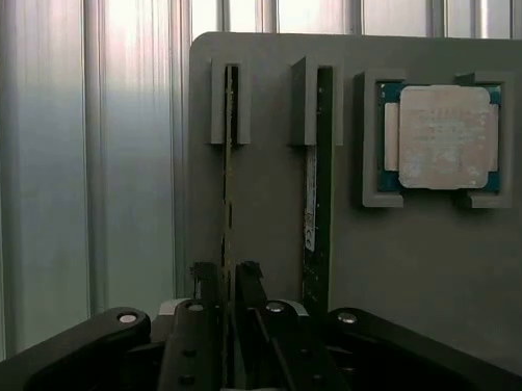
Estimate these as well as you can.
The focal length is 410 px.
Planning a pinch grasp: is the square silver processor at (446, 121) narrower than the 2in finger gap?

Yes.

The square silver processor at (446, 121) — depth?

About 16.8cm from the camera.

